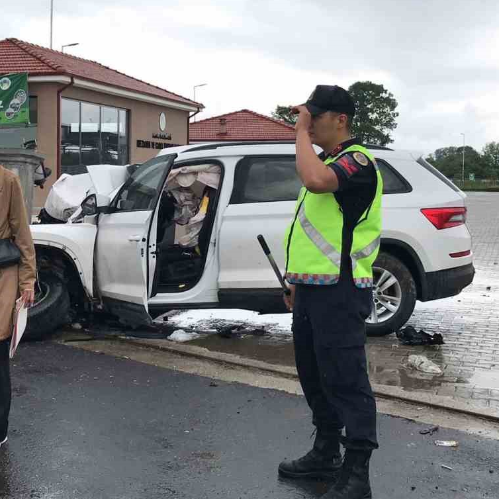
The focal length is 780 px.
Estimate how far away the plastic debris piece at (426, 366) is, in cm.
606.6
